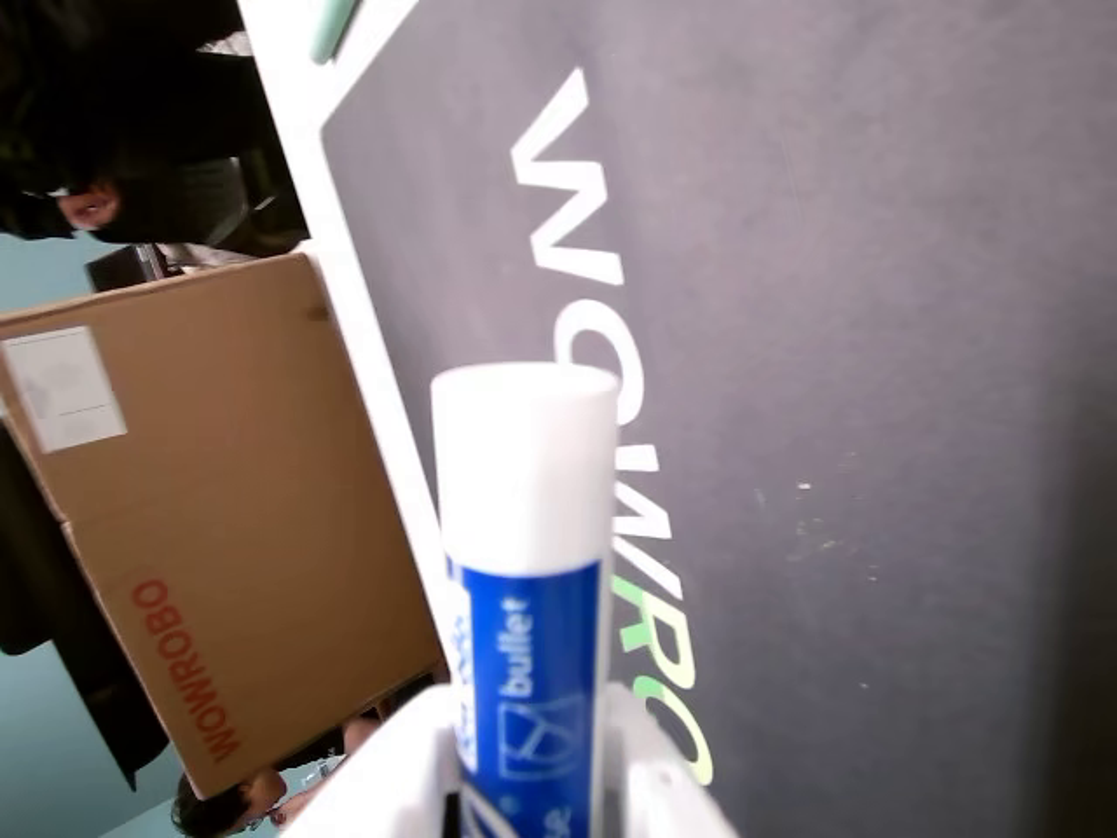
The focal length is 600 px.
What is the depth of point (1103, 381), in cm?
8.2
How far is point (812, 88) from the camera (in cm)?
10.1
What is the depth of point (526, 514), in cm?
7.0
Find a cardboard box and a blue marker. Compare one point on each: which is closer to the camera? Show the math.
Cardboard box: at (192, 522), depth ≈ 45.9 cm
Blue marker: at (522, 575), depth ≈ 7.1 cm
Comparison: 7.1 < 45.9
Answer: blue marker
